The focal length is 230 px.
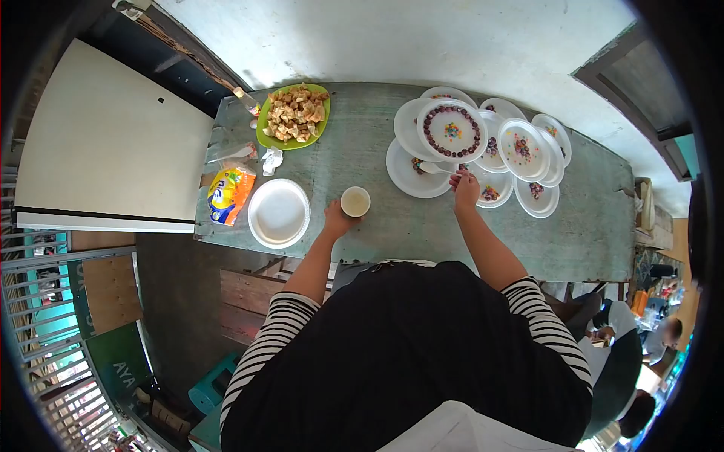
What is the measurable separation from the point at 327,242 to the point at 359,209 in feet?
0.384

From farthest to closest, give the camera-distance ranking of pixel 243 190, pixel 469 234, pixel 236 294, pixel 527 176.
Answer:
1. pixel 236 294
2. pixel 243 190
3. pixel 527 176
4. pixel 469 234

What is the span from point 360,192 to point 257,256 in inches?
48.08

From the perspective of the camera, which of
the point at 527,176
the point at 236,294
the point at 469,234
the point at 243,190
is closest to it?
the point at 469,234

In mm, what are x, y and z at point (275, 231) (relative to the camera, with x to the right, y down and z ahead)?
(-237, -4, 684)

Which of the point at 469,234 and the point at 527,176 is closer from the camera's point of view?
the point at 469,234

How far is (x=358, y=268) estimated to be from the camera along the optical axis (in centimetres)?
65.6

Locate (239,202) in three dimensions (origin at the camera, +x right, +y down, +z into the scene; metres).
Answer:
(-0.366, -0.099, 0.684)

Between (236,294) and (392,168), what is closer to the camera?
(392,168)

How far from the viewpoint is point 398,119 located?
0.612 m

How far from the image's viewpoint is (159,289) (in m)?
1.726

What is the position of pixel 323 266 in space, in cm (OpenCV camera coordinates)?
(-6.3, 7.2, 49.5)

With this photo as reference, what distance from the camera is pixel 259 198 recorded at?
68.6cm

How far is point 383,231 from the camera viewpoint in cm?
65.1

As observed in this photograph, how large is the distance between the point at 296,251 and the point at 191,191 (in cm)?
51.0

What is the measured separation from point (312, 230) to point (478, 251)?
45.7 centimetres

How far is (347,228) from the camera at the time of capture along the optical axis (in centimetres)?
58.6

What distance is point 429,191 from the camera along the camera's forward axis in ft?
2.090

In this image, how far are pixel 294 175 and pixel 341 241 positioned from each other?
25.1 centimetres

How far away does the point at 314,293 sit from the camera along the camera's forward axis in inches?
16.94

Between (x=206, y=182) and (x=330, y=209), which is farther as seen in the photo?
(x=206, y=182)

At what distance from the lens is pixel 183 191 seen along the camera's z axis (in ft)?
2.368

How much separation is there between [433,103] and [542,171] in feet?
1.369
